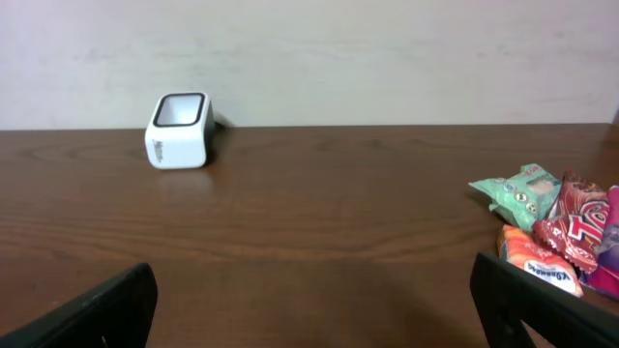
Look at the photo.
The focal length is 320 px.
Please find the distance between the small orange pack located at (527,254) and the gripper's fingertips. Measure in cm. About 25.4 centimetres from the small orange pack located at (527,254).
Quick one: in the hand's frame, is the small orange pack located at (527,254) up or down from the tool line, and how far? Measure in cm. The TCP, moving up or down in the gripper frame to center on the small orange pack located at (527,254), needs to go 10.1 centimetres down.
